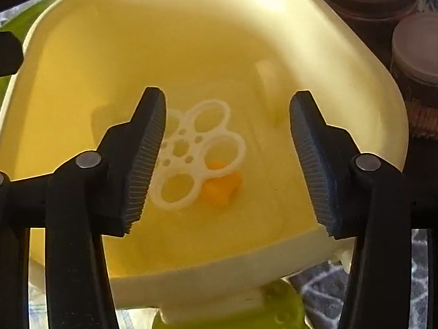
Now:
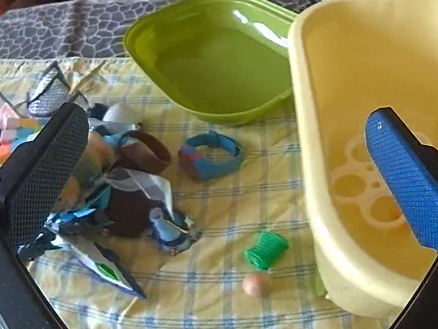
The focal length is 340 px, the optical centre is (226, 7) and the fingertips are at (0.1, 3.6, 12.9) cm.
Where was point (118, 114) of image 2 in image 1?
out of view
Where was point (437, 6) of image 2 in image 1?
out of view
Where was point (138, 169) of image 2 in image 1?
out of view
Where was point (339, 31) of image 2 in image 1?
[100, 15]
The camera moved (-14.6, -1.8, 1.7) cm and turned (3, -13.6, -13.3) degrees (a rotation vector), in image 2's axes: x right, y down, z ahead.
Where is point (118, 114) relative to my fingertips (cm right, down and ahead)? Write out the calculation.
Same point in image 1: out of view, so can't triangulate
Depth by eye ≈ 34.9 cm
Right of the camera ≈ -12.0 cm
Down from the camera ≈ 11.8 cm
Offset = (right, down, depth) - fingertips = (-12.0, 11.8, 34.9) - (0.1, 3.6, 12.9) = (-12.1, 8.2, 22.0) cm
Between the fingers? no
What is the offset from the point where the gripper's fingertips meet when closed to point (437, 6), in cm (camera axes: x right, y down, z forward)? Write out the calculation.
Same point in image 1: out of view, so can't triangulate
Depth by eye ≈ 27.8 cm
Right of the camera ≈ 20.0 cm
Down from the camera ≈ -0.2 cm
Offset = (right, down, depth) - fingertips = (20.0, -0.2, 27.8) - (0.1, 3.6, 12.9) = (19.9, -3.8, 14.9) cm
Between the fingers? no
